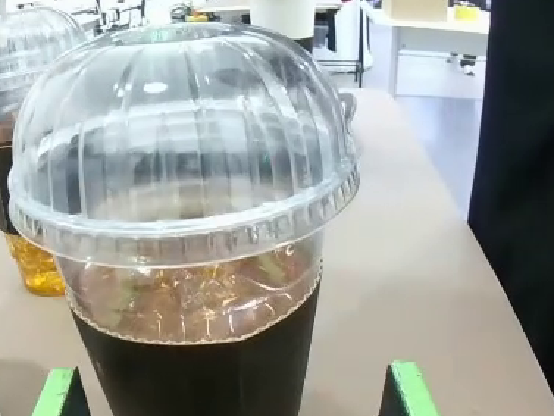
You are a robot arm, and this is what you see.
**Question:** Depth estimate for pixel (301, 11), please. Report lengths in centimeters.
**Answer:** Its depth is about 57.9 cm.

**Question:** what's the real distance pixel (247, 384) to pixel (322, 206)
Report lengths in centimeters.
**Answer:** Around 5.5 cm, point to point.

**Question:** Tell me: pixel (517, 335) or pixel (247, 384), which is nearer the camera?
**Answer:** Pixel (247, 384) is the nearer one.

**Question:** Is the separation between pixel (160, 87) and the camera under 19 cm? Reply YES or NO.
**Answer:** YES

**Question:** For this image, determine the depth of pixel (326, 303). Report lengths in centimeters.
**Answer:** Around 31.9 cm.

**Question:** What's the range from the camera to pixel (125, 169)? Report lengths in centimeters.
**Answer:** I'd estimate 10.6 cm.

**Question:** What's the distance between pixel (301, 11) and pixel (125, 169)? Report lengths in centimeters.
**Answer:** roughly 52.4 cm

